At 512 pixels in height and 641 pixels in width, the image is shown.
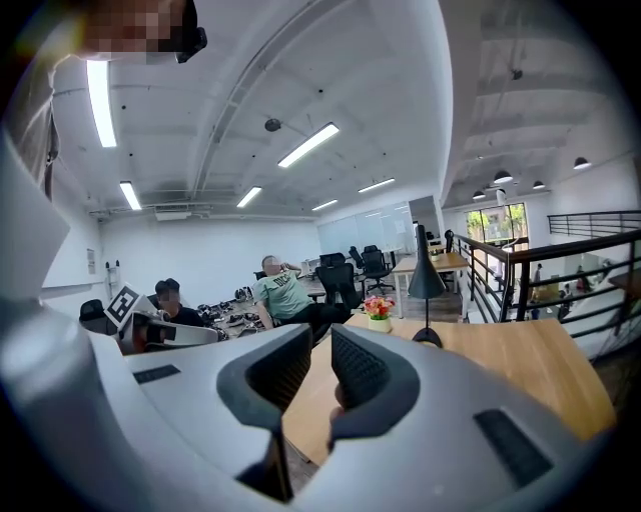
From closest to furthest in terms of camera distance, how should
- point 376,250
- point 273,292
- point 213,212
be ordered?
point 273,292 < point 376,250 < point 213,212

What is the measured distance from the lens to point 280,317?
1378 millimetres

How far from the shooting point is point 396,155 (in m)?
3.782

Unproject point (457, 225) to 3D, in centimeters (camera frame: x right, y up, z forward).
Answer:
(498.4, 95.7, 434.8)

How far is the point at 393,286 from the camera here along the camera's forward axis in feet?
10.593

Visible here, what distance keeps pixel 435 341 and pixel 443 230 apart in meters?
4.765

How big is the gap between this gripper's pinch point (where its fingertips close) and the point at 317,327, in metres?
1.511

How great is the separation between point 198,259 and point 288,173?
149.38 inches

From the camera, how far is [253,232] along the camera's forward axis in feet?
16.999

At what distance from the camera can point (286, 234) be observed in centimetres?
598.0

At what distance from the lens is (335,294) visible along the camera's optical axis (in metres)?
1.915

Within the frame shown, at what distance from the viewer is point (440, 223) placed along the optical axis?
12.719 ft

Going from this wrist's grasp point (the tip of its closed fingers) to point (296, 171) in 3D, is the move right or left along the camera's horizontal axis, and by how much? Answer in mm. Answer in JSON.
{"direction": "left", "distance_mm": 681}

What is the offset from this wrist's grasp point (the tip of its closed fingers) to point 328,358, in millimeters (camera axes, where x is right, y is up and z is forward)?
(42, -438, 502)

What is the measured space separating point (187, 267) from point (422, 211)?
7.571 m

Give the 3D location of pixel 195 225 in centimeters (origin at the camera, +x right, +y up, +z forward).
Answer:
(-393.6, 83.1, 394.9)

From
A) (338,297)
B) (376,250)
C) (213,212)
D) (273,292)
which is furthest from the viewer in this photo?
(213,212)

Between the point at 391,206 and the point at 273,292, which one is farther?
the point at 391,206

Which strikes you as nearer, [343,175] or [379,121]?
[379,121]

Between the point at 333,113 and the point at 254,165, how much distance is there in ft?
7.323

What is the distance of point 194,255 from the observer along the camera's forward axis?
382.1 cm

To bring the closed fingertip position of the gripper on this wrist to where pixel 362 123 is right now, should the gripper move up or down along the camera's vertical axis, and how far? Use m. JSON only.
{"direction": "up", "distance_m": 2.694}

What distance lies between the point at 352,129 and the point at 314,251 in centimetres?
468.9

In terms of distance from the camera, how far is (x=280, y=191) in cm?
527.2

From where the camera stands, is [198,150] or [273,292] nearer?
[273,292]

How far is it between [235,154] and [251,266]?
3.484m

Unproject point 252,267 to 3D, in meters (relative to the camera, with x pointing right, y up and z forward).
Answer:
(-2.328, -0.547, 4.944)
